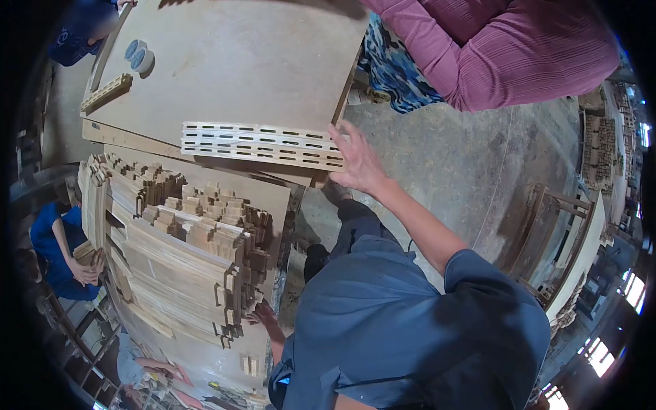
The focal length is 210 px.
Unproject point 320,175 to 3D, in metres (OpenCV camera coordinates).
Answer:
(-0.018, -0.069, 0.501)

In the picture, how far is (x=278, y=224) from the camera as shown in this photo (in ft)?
1.795

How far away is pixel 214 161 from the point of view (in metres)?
0.484

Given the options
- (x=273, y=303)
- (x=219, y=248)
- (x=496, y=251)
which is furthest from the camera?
(x=496, y=251)

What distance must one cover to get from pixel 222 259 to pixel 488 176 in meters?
1.762

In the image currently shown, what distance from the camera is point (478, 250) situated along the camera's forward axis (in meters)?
1.424

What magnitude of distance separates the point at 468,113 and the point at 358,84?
0.828 meters

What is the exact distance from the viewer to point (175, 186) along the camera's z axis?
1.558 ft

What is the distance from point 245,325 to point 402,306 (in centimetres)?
67.8

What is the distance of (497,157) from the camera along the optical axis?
1238mm

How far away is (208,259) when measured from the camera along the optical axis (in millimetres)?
275

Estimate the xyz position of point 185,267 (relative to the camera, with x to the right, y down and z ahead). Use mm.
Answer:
(-215, 95, 256)

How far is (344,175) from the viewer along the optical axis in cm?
43.6

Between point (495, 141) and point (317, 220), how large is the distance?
5.007ft

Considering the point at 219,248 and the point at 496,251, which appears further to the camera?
the point at 496,251

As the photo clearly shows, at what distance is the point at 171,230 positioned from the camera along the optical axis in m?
0.298

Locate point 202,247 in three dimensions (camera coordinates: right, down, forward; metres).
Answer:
(-0.197, 0.068, 0.285)

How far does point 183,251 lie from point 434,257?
46.3cm

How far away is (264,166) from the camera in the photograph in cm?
47.4

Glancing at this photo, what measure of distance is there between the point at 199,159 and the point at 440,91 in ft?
1.886

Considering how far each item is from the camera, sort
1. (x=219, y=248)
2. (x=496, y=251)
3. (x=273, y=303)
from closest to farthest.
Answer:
(x=219, y=248), (x=273, y=303), (x=496, y=251)

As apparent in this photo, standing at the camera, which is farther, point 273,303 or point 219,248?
point 273,303
